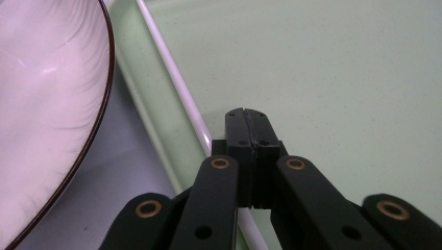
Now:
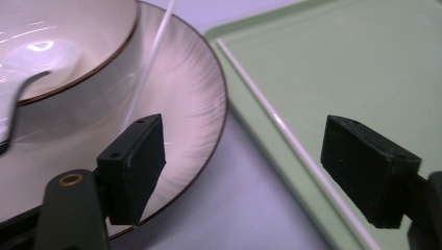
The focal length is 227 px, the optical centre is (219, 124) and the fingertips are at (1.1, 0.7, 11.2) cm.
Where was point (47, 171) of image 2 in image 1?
out of view
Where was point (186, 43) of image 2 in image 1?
[77, 4]
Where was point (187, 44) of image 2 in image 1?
[79, 6]
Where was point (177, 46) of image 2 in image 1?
[67, 10]
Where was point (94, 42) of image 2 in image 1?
out of view
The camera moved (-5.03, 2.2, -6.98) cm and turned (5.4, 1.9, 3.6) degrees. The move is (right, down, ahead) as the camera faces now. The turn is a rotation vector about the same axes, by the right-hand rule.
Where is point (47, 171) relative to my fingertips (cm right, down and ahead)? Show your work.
Same point in image 1: out of view, so can't triangulate
Depth by eye ≈ 13.6 cm
Right of the camera ≈ -10.5 cm
Down from the camera ≈ 2.9 cm
Offset = (right, down, depth) - fingertips = (-10.5, 2.9, 13.6) - (1.1, 0.7, 11.2) = (-11.6, 2.2, 2.4) cm
Would the fingertips close on that exact spot? no
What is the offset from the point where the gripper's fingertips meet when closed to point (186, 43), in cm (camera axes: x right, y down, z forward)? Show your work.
Same point in image 1: (77, 4)
Lens distortion: small
With the camera's turn undone = (77, 4) rotated by (-5.4, -1.9, -3.6) degrees = (66, 37)
Disparity in x = 66 - 186 = -120 px
Pixels from centre = 66 - 219 = -153 px
Depth = (focal length × move right - pixels from centre × move ahead) / disparity = (227 × (-5.03) - (-153) × (-6.98)) / (-120) = (-1141.81 - 1067.94) / (-120) = -2209.75 / (-120) = 18.4 cm
Right of the camera = (x - centre x) × depth / focal length = (186 - 219) × 18.4 / 227 = -2.7 cm
Down from the camera = (y - centre y) × depth / focal length = (43 - 124) × 18.4 / 227 = -6.6 cm
Offset = (right, down, depth) - fingertips = (-2.7, -6.6, 18.4) - (1.1, 0.7, 11.2) = (-3.8, -7.3, 7.2) cm
Would the fingertips close on that exact spot? no
